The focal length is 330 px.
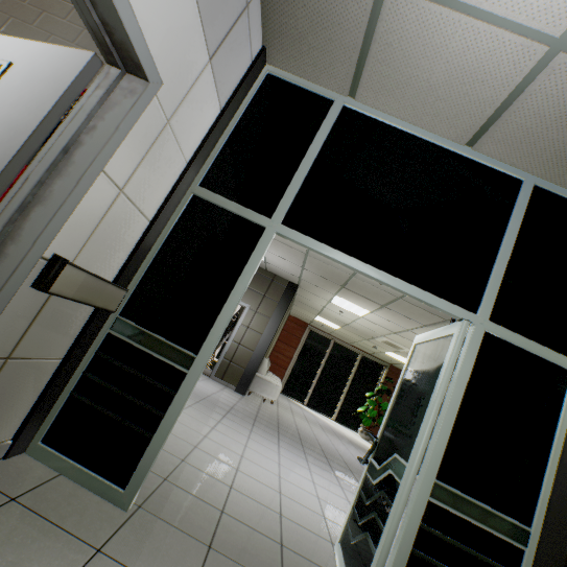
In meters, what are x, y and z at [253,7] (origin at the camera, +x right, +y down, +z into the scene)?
(-0.21, -1.87, 2.23)

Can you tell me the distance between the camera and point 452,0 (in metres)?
1.79

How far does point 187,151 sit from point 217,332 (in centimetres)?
126

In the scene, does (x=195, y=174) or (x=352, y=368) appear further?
(x=352, y=368)

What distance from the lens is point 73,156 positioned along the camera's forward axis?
154cm

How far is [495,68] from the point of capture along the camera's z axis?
1995 mm

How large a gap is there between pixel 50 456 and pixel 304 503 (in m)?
2.53

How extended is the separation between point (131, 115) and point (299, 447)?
19.3 feet

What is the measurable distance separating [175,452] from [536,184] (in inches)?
151

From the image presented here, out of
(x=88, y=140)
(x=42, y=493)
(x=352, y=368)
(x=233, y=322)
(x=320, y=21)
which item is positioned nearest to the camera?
(x=88, y=140)

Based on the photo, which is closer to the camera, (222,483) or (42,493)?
(42,493)

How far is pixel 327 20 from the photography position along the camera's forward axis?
7.18 feet

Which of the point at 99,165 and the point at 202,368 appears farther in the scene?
the point at 202,368

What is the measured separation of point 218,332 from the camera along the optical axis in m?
2.25

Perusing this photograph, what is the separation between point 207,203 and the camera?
8.19 ft

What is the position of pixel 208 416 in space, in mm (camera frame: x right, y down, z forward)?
(-1125, 1983, 5045)

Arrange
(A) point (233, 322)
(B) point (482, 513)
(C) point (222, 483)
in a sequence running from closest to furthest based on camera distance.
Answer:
(B) point (482, 513) → (C) point (222, 483) → (A) point (233, 322)

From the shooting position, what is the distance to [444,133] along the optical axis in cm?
259

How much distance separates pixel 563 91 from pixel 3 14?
165 inches

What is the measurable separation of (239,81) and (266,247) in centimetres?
131

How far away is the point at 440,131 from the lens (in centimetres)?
258

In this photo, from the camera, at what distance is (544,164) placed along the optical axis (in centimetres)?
244

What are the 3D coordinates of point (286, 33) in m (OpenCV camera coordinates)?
(0.02, -1.83, 2.42)
